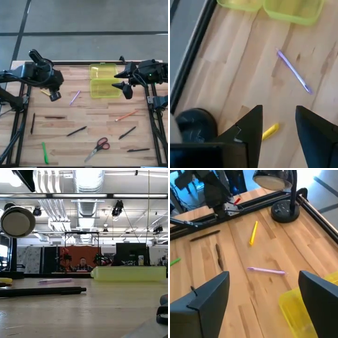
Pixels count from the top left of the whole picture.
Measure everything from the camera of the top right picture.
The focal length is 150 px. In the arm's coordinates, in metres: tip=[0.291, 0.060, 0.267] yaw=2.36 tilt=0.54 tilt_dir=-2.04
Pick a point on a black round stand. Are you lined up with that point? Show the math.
Black round stand: pixel (195, 122)
Where the gripper would land: (290, 110)
Offset right in the image ~ -0.243 m
Offset up in the image ~ -0.029 m
Image right, in the arm's axes = (cos(yaw), sin(yaw)) = (cos(2.36), sin(2.36)) = (-0.710, 0.704)
Image up, in the arm's axes = (-sin(yaw), cos(yaw)) = (-0.704, -0.710)
Move = offset right * image right + offset up * image up = -0.243 * (-0.710, 0.704) + (-0.029) * (-0.704, -0.710) = (0.193, -0.150) m
Goal = tip + move = (0.291, 0.060) + (0.193, -0.150) = (0.484, -0.090) m
Length of the move = sqrt(0.193**2 + (-0.150)**2) = 0.244 m
Lined up (within 0.02 m)? 0.244 >= 0.02, so no
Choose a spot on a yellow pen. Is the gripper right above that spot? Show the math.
Yellow pen: pixel (270, 132)
Where the gripper would land: (290, 110)
Offset right in the image ~ -0.050 m
Offset up in the image ~ -0.051 m
Image right, in the arm's axes = (cos(yaw), sin(yaw)) = (cos(2.36), sin(2.36)) = (-0.710, 0.704)
Image up, in the arm's axes = (-sin(yaw), cos(yaw)) = (-0.704, -0.710)
Move = offset right * image right + offset up * image up = -0.050 * (-0.710, 0.704) + (-0.051) * (-0.704, -0.710) = (0.071, 0.001) m
Goal = tip + move = (0.291, 0.060) + (0.071, 0.001) = (0.362, 0.061) m
Length of the move = sqrt(0.071**2 + 0.001**2) = 0.071 m
Lined up (within 0.02 m)? 0.071 >= 0.02, so no
